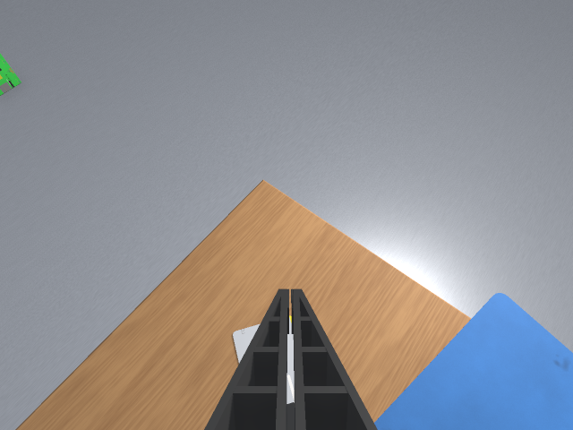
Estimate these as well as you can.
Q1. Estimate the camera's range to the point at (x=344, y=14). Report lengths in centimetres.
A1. Approximately 172.9 centimetres.

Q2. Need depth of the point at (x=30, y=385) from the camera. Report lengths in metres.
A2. About 0.955 metres from the camera.

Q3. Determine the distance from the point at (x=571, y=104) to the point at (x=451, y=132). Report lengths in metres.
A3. They're about 0.521 metres apart.

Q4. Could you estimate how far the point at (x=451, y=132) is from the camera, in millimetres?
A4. Estimated at 1396 millimetres.

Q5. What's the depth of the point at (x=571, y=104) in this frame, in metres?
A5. I'd estimate 1.478 metres.

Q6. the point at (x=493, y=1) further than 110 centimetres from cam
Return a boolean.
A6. true

